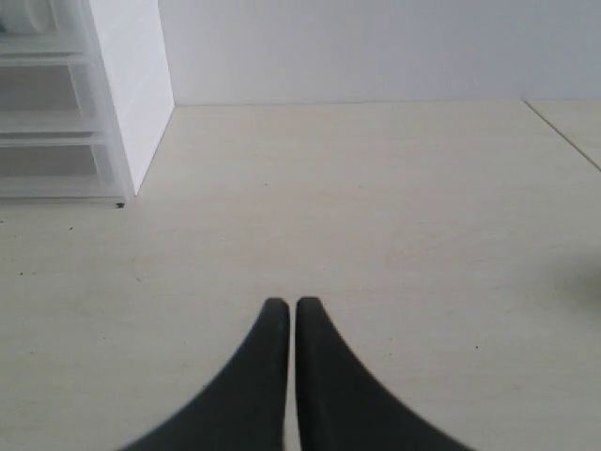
Q: Estimate the real-world distance between point (x=45, y=82) and point (x=557, y=393). (Unit: millimeters) A rough figure will do.
A: 460 mm
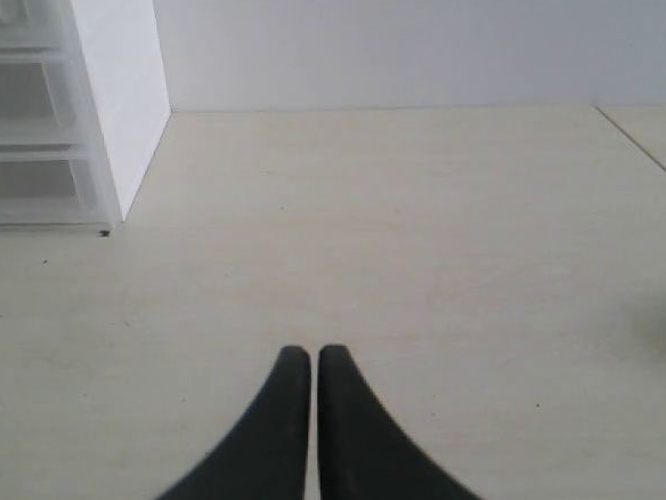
Q: Estimate the real-world distance between point (x=532, y=354) and point (x=541, y=444). (Unit: millimeters) A rough figure will do.
A: 66 mm
